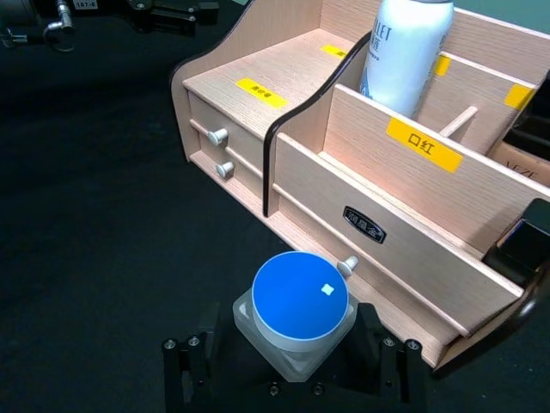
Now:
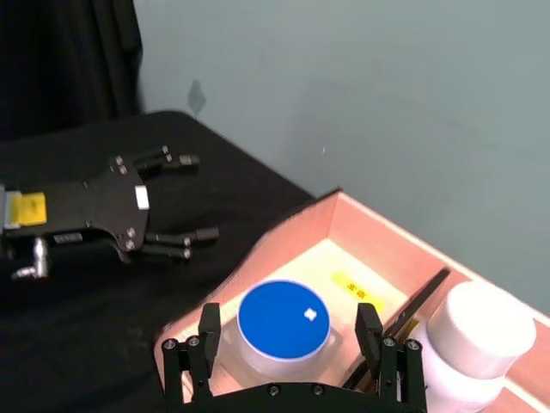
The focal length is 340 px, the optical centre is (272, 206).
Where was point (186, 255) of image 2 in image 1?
[192, 19]
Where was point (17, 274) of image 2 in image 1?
[48, 27]
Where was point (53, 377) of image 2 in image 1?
[91, 150]
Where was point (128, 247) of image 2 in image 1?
[139, 7]
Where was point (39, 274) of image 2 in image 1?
[66, 24]
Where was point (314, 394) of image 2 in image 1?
on the gripper
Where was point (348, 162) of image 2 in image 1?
out of view
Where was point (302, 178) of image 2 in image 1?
hidden
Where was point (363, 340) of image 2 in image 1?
on the gripper
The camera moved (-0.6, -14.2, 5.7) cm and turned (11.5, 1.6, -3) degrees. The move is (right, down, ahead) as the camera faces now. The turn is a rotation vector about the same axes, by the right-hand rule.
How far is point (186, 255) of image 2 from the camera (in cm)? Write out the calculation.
In image 1: (192, 19)
Lens distortion: small
Without the rotation = (192, 19) rotated by (-11.5, -1.6, 3) degrees = (196, 95)
Disparity in y = 95 - 255 = -160 px
Pixels from centre = 95 - 206 = -111 px
Depth = (focal length · move down - pixels from centre · move ahead) / disparity = (340 · (-14.2) - (-111) · 5.7) / (-160) = (-4828 - (-632.7)) / (-160) = -4195.3 / (-160) = 26.2 cm
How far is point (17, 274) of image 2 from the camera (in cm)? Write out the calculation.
In image 1: (48, 27)
Lens distortion: small
Without the rotation = (48, 27) rotated by (-11.5, -1.6, 3) degrees = (61, 94)
Disparity in y = 94 - 274 = -180 px
Pixels from centre = 94 - 206 = -112 px
Depth = (focal length · move down - pixels from centre · move ahead) / disparity = (340 · (-14.2) - (-112) · 5.7) / (-180) = (-4828 - (-638.4)) / (-180) = -4189.6 / (-180) = 23.3 cm
